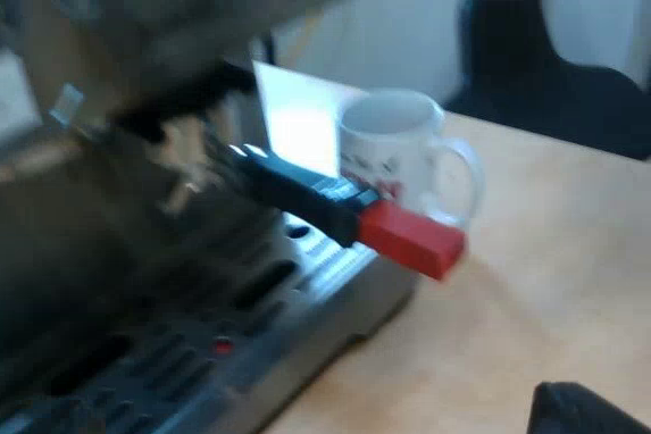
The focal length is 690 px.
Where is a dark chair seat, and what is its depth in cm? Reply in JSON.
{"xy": [591, 107], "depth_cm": 98.3}
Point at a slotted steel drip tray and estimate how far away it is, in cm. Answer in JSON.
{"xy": [182, 385], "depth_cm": 38.0}
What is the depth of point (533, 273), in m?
0.51
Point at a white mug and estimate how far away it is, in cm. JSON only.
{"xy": [399, 158], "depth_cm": 50.9}
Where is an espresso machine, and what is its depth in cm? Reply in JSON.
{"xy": [130, 261], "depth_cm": 44.7}
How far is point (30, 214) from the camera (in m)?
0.38
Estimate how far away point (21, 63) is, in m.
0.23
